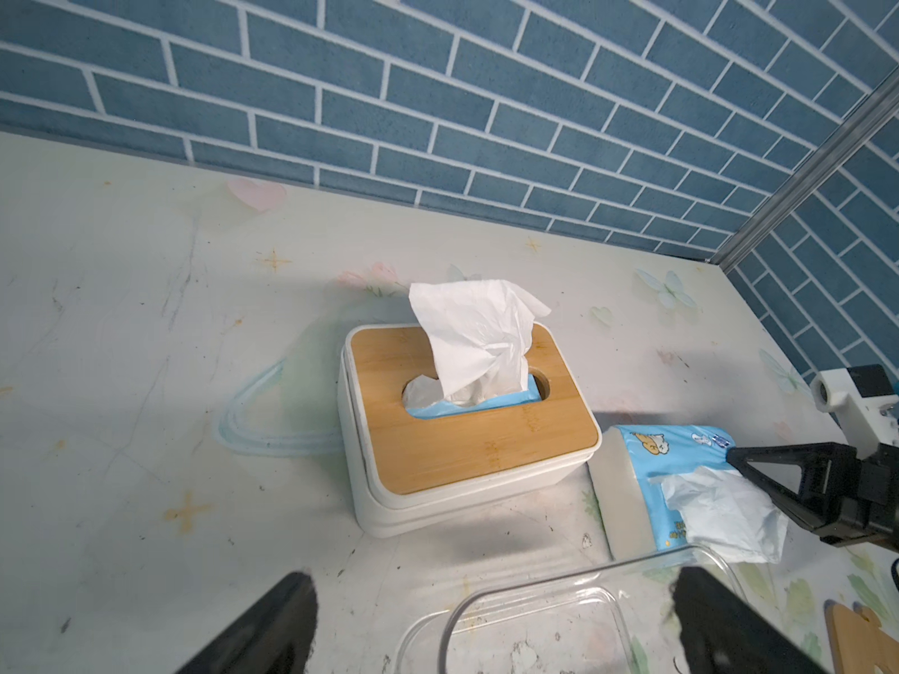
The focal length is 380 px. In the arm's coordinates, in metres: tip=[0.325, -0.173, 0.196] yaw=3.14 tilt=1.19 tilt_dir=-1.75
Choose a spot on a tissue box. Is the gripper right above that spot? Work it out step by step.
Tissue box: pixel (430, 469)
Where the gripper would land: (375, 642)
Gap right in the image ≈ 0.007 m
Gap up in the image ≈ 0.074 m
Image right, in the arm's axes = (cos(yaw), sin(yaw)) = (cos(3.14), sin(3.14)) = (-1.000, 0.002)
Image up, in the arm's axes = (-sin(yaw), cos(yaw)) = (-0.002, -1.000)
Move = gap right × image right + gap up × image up = 0.007 × (-1.000, 0.002) + 0.074 × (-0.002, -1.000) = (-0.007, -0.074) m
Target = tip + move = (0.325, -0.173) + (-0.007, -0.074) = (0.318, -0.247) m
Distance to move = √((-0.007)² + (-0.074)²) = 0.074 m
Lined up (within 0.02 m)? 0.074 ≥ 0.02, so no
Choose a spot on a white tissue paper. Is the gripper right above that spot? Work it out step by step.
White tissue paper: pixel (475, 317)
Where the gripper would land: (375, 642)
Gap right in the image ≈ 0.009 m
Gap up in the image ≈ 0.133 m
Image right, in the arm's axes = (cos(yaw), sin(yaw)) = (cos(3.14), sin(3.14)) = (-1.000, 0.002)
Image up, in the arm's axes = (-sin(yaw), cos(yaw)) = (-0.002, -1.000)
Move = gap right × image right + gap up × image up = 0.009 × (-1.000, 0.002) + 0.133 × (-0.002, -1.000) = (-0.009, -0.133) m
Target = tip + move = (0.325, -0.173) + (-0.009, -0.133) = (0.316, -0.306) m
Distance to move = √((-0.009)² + (-0.133)²) = 0.133 m
Lined up (within 0.02 m)? 0.133 ≥ 0.02, so no
